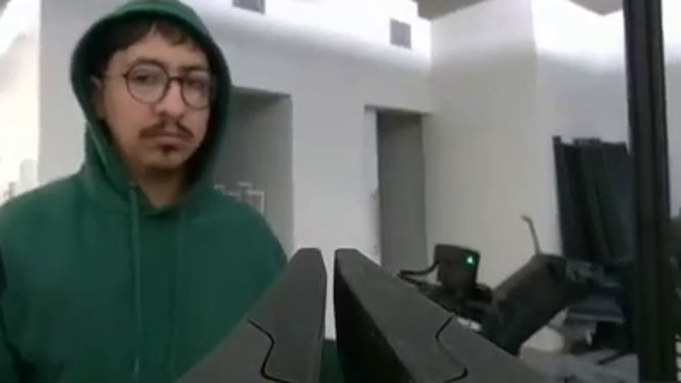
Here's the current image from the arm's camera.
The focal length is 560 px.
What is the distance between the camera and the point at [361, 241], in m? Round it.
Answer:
~4.17 meters
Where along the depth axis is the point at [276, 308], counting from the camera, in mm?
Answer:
~78 millimeters
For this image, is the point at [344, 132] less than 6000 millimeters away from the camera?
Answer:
yes
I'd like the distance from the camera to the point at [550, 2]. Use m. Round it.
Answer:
~4.15 meters
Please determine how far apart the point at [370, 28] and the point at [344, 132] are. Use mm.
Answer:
~841 millimeters
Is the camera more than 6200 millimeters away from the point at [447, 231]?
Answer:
no
